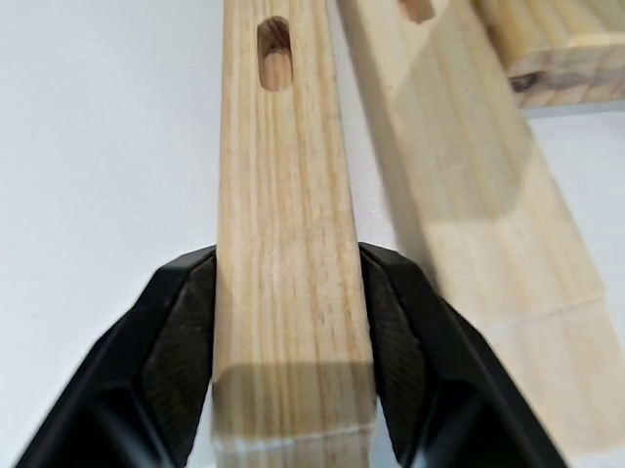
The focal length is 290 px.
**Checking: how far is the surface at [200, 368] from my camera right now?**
7.3 cm.

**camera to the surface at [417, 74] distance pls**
11.3 cm.

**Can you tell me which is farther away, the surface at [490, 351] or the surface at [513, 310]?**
The surface at [513, 310].

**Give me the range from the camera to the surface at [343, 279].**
7.8 cm.

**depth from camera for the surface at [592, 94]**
12.3 cm.

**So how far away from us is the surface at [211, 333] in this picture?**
7.9 cm.

